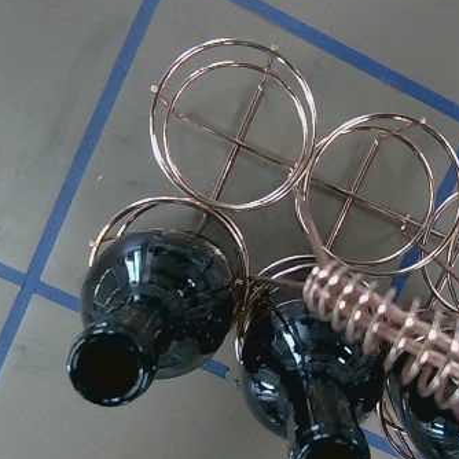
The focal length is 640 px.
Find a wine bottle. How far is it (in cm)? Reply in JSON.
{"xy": [157, 297], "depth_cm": 25.3}
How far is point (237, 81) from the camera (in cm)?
43.1
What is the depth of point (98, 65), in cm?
42.6
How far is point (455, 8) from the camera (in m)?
0.429
